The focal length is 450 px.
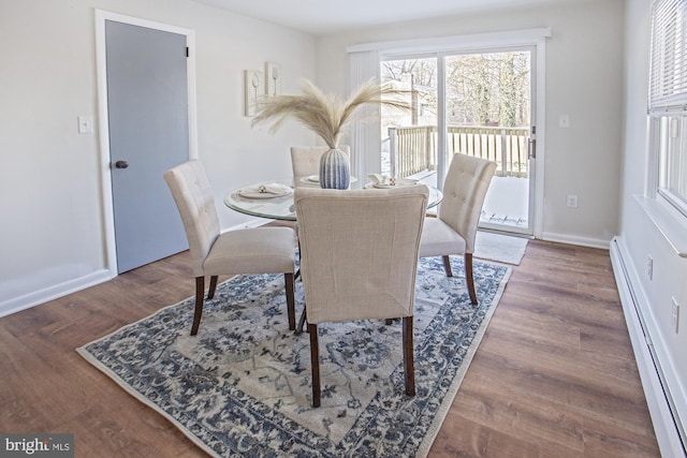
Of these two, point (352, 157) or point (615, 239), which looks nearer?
point (615, 239)

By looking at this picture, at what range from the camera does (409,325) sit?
1.86 metres

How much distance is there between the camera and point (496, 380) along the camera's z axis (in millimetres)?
2020

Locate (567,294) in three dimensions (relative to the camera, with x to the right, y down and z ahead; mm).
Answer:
(1498, 438, 2990)

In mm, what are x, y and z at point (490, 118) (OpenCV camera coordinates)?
(1473, -1112, 4492)

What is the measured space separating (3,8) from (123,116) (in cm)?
92

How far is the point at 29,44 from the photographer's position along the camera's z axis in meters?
2.73

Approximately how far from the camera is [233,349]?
2.29m

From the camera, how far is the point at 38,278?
2.95 metres

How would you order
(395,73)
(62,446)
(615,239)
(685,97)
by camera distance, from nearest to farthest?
(62,446), (685,97), (615,239), (395,73)

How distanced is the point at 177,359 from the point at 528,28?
3.98 metres

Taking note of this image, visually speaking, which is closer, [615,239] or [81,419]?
[81,419]

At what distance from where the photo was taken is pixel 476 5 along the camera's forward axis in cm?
398

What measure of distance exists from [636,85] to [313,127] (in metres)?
2.30

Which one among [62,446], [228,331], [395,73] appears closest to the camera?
[62,446]

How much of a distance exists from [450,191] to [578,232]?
73.3 inches

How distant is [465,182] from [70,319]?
2560mm

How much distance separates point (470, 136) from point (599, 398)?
3.25m

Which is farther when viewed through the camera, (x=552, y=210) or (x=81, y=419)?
(x=552, y=210)

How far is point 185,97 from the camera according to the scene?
12.5 feet

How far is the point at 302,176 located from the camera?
149 inches

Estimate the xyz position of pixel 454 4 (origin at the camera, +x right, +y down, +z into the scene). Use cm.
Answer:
(98, -199, 395)

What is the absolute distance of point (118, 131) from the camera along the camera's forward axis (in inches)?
130
